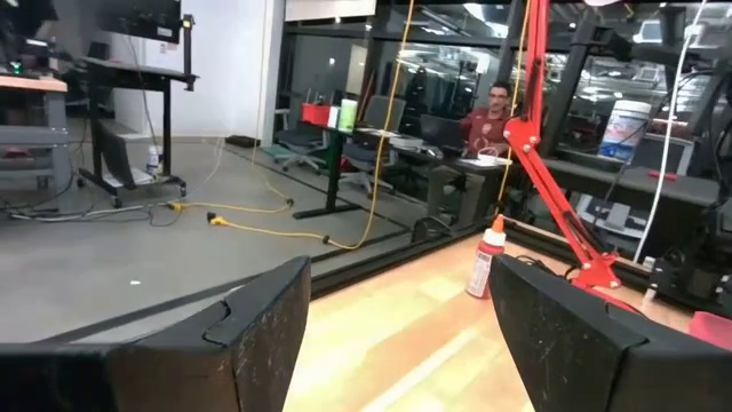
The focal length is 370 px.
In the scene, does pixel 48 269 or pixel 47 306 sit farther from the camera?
pixel 48 269

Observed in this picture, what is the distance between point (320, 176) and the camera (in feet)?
13.626

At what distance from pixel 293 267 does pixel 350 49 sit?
4.562 m

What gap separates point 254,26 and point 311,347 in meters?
4.646

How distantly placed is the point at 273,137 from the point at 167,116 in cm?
192.7

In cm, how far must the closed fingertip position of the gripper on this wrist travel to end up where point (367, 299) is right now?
37.0

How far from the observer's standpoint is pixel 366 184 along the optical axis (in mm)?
3754

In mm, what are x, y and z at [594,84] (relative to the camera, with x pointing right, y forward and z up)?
(1578, 2574, 881)

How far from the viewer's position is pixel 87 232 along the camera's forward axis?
2.090 metres

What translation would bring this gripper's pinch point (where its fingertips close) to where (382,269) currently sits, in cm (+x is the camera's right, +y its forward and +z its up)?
(0.9, 43.1, -6.8)

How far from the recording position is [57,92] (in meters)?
2.126

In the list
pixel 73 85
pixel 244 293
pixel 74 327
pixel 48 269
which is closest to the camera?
pixel 244 293

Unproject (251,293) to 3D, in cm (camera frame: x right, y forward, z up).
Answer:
(-2.5, 7.8, -1.8)

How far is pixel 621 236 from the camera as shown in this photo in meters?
0.983

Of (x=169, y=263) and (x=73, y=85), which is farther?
(x=73, y=85)

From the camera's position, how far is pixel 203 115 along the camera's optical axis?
4183 mm

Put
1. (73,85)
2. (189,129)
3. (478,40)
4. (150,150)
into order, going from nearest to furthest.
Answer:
1. (73,85)
2. (150,150)
3. (478,40)
4. (189,129)

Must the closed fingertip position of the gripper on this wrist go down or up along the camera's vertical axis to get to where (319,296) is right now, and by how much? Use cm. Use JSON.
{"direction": "down", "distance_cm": 8.8}

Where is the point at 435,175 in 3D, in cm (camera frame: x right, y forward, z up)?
(46.8, 263.4, 24.1)

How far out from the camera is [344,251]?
8.042ft

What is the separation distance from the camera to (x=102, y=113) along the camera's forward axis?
8.369 ft

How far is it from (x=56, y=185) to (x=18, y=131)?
38.8cm

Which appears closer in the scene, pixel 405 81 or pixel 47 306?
pixel 47 306

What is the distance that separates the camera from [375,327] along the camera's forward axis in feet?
1.356

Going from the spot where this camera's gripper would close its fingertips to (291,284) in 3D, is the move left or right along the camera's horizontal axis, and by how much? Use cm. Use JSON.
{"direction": "left", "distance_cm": 2.8}

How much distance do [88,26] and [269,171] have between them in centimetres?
198.2

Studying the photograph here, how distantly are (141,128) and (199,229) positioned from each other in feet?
5.869
